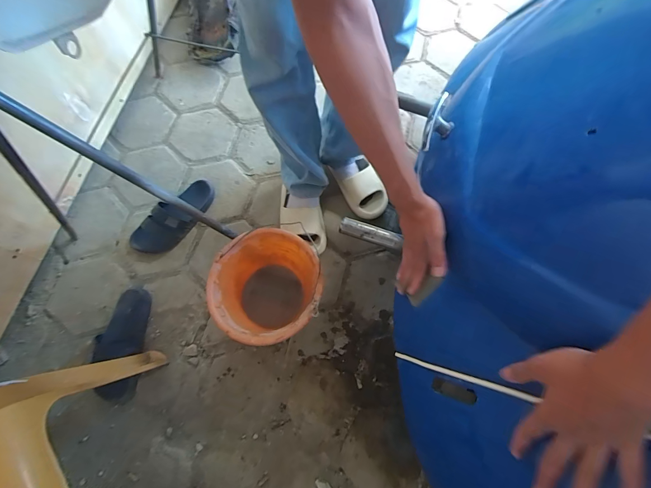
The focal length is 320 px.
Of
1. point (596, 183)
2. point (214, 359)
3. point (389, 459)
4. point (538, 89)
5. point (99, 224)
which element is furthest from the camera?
point (99, 224)

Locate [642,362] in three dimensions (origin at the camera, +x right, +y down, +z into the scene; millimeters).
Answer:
(219, 82, 222)

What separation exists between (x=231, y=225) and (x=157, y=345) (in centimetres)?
34.5

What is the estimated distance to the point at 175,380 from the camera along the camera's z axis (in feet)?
2.470

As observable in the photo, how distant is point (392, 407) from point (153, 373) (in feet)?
1.811

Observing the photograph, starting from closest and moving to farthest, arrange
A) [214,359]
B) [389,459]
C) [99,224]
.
[389,459]
[214,359]
[99,224]

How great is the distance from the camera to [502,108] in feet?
1.574

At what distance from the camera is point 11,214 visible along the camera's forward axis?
732 mm

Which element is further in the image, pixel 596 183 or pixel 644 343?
pixel 596 183

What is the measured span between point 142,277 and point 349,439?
25.17 inches

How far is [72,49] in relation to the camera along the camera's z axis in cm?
41.7

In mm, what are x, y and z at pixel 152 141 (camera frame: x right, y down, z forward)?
(-515, -304, 958)

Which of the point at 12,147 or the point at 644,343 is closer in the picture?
the point at 644,343

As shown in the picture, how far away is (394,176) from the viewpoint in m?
0.424

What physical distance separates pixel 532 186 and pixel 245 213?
693 mm

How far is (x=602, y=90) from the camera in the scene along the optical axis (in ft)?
1.189

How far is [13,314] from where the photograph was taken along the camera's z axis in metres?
0.767

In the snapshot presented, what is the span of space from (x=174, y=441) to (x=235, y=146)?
769mm

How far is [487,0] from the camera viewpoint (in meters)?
1.364

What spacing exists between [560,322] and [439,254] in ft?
0.553

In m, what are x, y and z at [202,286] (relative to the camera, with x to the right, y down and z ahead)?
(-0.318, 0.109, 0.831)

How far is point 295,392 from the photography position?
75.0 cm
